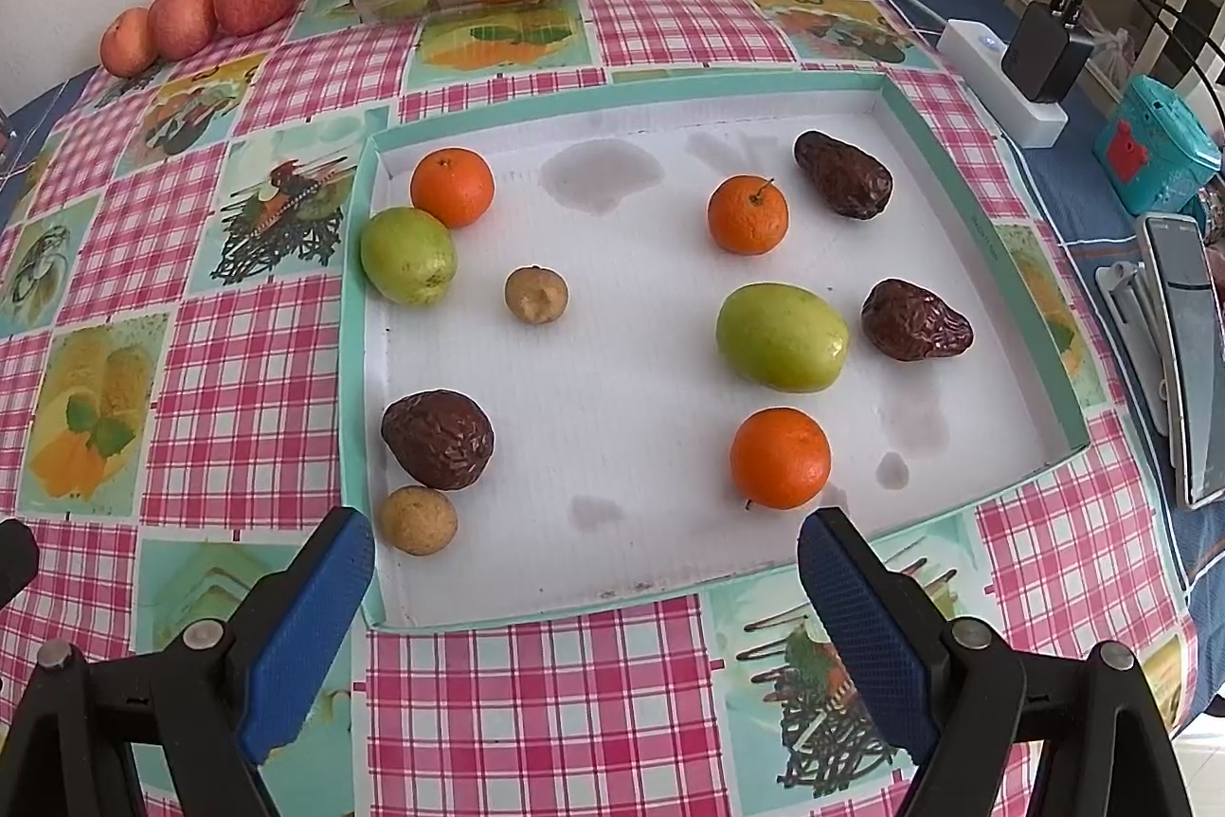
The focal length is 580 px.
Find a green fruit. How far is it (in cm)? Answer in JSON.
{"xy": [776, 335], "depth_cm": 19.5}
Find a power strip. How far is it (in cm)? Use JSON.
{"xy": [965, 44], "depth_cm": 31.0}
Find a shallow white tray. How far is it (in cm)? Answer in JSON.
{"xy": [603, 498], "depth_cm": 20.5}
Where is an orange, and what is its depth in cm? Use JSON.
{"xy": [782, 455], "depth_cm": 18.2}
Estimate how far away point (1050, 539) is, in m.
0.18
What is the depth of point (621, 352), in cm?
23.1
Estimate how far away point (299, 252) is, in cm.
26.9
